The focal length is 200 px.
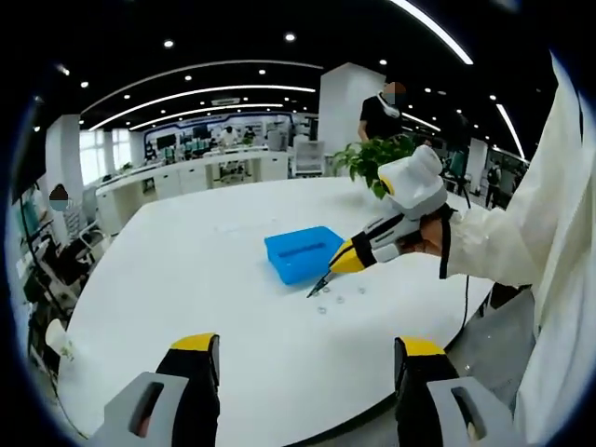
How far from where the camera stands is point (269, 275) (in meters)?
0.42

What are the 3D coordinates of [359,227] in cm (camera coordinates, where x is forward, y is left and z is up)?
(63.5, -16.7, 4.5)

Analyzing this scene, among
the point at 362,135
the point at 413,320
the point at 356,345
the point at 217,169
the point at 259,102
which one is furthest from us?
the point at 259,102

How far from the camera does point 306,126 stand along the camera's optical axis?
4743mm

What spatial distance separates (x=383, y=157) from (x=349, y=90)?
271.0cm

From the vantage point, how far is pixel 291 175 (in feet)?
9.05

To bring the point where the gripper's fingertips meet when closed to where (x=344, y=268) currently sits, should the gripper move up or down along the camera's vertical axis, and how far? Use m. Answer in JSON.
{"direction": "up", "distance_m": 0.022}

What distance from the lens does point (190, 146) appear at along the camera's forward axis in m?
3.91

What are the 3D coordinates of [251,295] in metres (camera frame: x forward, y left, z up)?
(0.362, 0.111, -0.106)

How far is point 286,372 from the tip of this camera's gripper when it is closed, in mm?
176

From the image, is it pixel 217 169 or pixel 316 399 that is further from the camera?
pixel 217 169

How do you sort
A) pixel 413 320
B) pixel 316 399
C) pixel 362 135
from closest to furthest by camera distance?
pixel 316 399 → pixel 413 320 → pixel 362 135

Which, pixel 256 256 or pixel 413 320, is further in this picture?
pixel 256 256

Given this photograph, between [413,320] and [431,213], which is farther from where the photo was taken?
[413,320]

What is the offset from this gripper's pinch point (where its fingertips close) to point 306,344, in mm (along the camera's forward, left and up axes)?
(162, 7, -101)

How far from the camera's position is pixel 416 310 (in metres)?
0.33

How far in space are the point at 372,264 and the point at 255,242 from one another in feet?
1.21

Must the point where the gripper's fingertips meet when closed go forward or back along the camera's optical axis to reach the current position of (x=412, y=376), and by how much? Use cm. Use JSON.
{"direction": "back", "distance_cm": 5.3}

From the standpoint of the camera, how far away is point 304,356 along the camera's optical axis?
0.26 m

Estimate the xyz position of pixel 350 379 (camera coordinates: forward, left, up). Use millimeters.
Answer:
(223, -58, -194)

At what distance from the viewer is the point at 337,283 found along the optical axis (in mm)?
403

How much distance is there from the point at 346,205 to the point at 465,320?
0.63 metres

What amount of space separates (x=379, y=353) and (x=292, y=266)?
22.4 centimetres

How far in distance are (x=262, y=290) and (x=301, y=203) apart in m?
0.50

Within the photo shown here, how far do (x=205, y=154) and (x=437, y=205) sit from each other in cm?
502.0

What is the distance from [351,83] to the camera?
2.28 meters

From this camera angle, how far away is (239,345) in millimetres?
264
